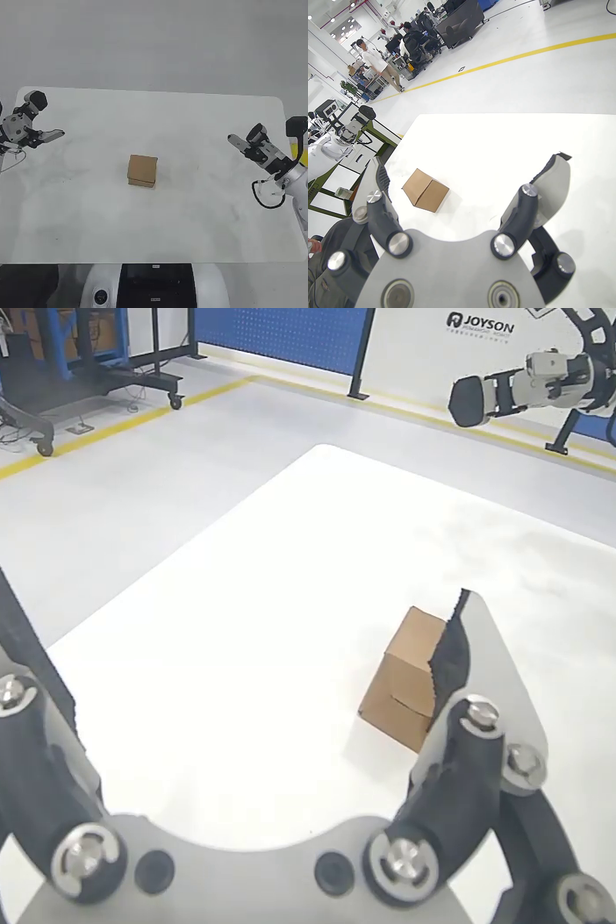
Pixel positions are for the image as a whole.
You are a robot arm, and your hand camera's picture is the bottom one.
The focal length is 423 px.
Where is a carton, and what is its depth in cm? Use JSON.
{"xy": [402, 676], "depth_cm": 34.1}
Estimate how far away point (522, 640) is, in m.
0.496
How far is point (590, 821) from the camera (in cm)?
33.6
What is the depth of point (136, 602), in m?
0.469
